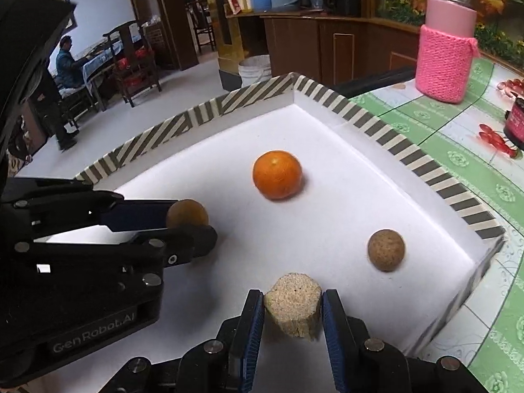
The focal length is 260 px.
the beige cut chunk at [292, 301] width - 2.6 cm
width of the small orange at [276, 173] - 3.1 cm
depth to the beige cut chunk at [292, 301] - 11.3 cm
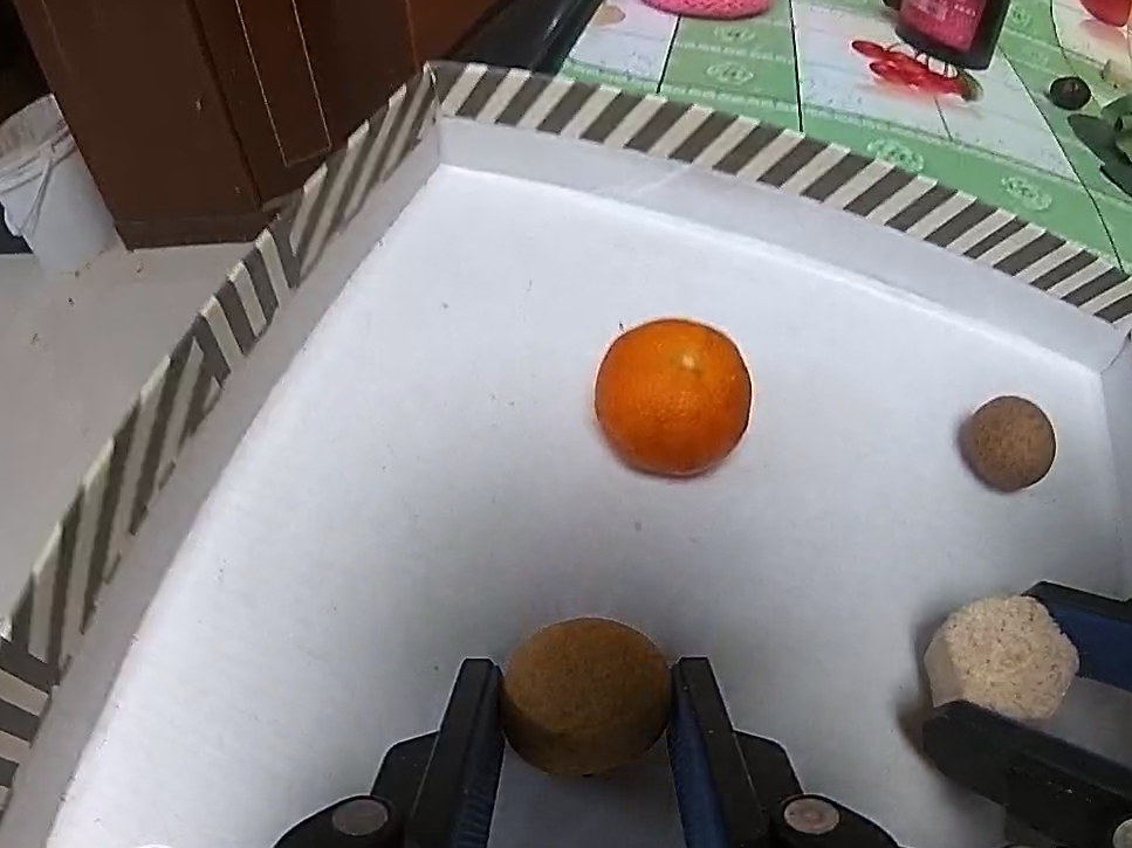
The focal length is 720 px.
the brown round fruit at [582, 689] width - 2.6 cm
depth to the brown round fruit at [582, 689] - 10.5 cm
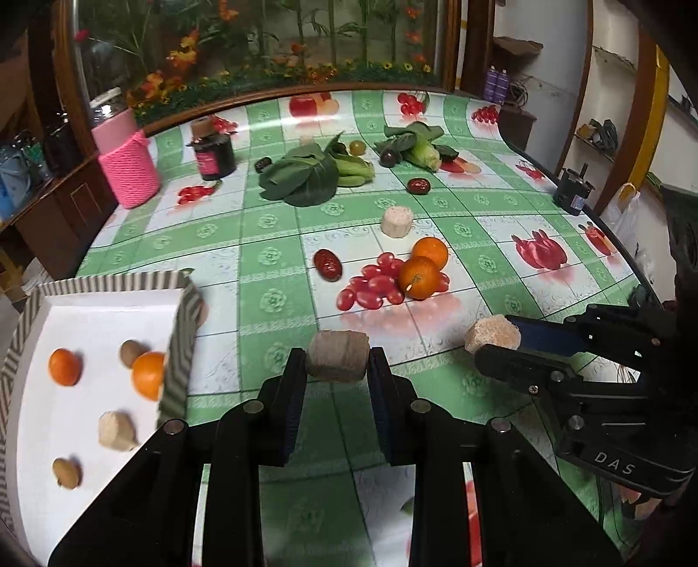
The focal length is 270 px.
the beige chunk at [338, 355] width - 2.5 cm
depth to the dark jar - 29.6 cm
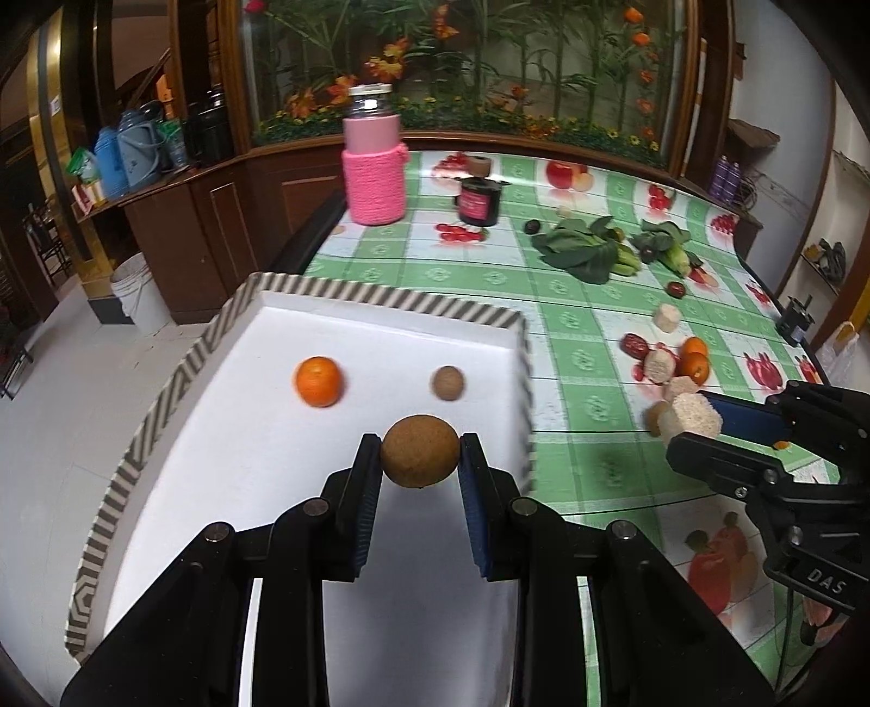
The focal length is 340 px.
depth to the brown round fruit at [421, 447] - 10.4 cm
